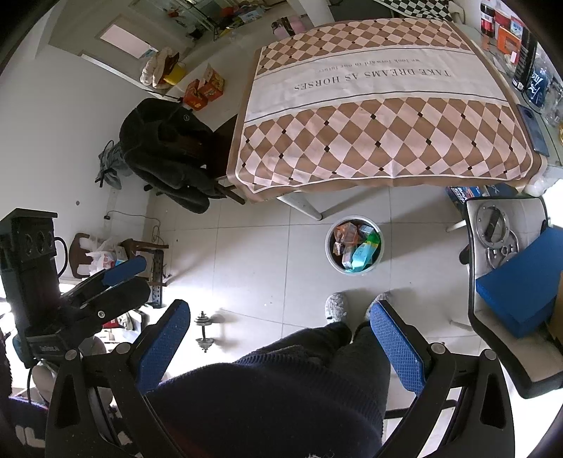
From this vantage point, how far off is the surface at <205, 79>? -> 181.6 centimeters.
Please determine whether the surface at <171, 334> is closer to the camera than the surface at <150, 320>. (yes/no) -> Yes.
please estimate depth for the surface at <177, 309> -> 10.4 centimeters.
